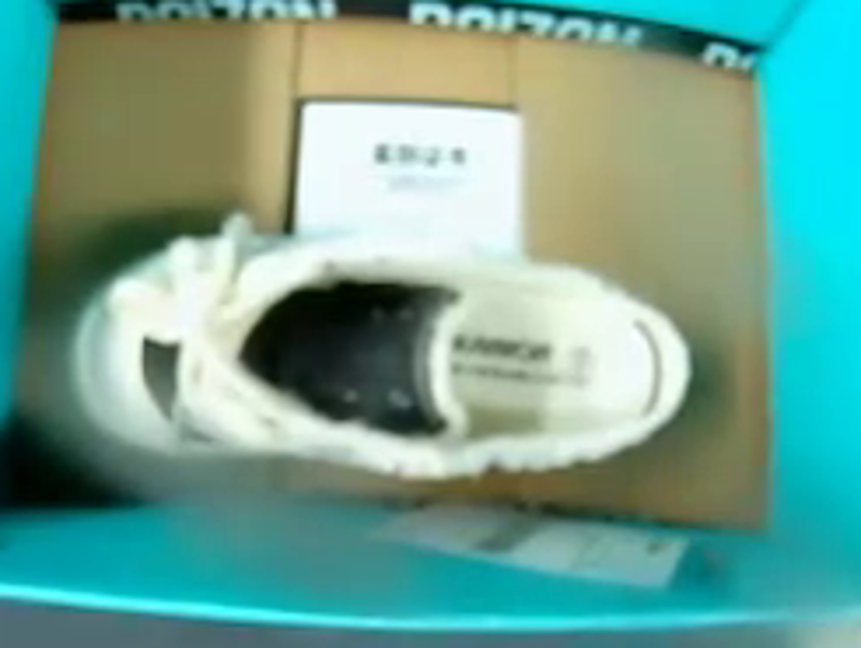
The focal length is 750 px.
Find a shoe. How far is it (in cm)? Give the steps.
Pixel: (344, 348)
Opposite edges: (370, 471), (393, 244)
Size in pixels = sqrt((393 - 370)^2 + (471 - 244)^2) = 228 px
Physical size: about 8.4 cm
Depth = focal length * physical size / size in pixels = 750 * 8.4 / 228 = 27.6 cm
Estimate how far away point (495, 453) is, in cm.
26.7
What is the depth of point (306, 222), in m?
0.346
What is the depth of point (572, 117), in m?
0.344
